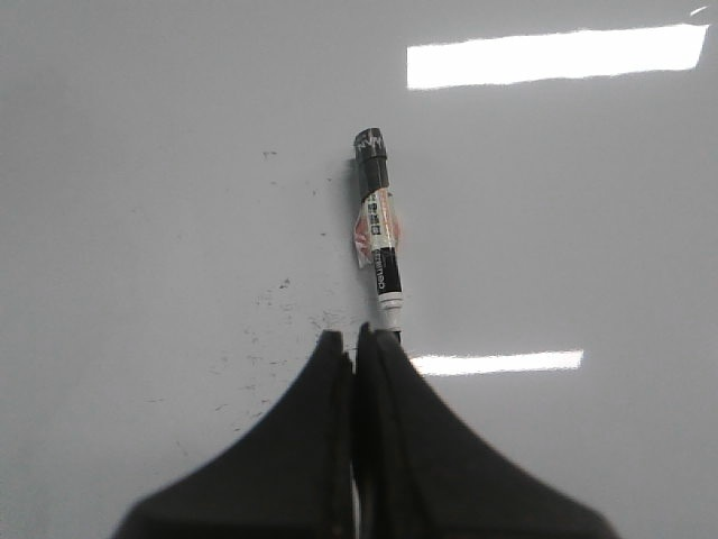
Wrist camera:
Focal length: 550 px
Distance from the black marker located at (378, 230) to the point at (341, 184)? Roughly is fine. Spell it out.

five centimetres

What is the depth value of the black marker located at (378, 230)? Roughly is fine. Spell it out.

thirty-four centimetres

The point at (657, 217) is how far from the camera? Roughly is fine. Spell it out.

thirty-six centimetres

